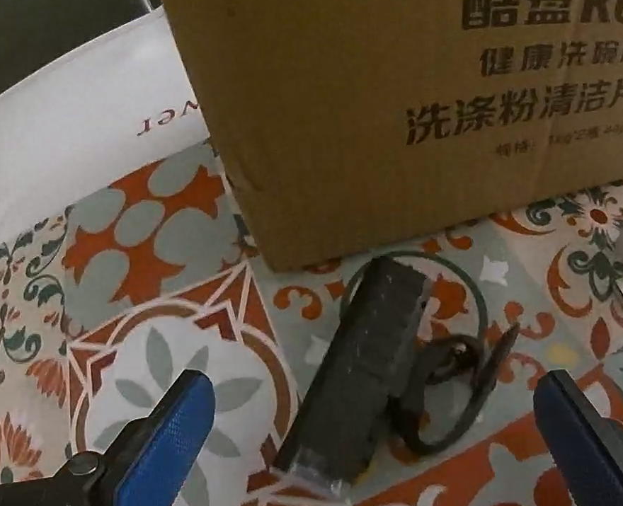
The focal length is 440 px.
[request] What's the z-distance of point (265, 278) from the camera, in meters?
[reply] Estimated at 0.169 m.
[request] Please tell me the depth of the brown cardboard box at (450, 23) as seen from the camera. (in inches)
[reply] It's roughly 3.6 in from the lens.
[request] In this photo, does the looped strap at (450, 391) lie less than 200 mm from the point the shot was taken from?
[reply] Yes
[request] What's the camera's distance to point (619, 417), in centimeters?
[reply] It's roughly 10.8 cm from the lens.
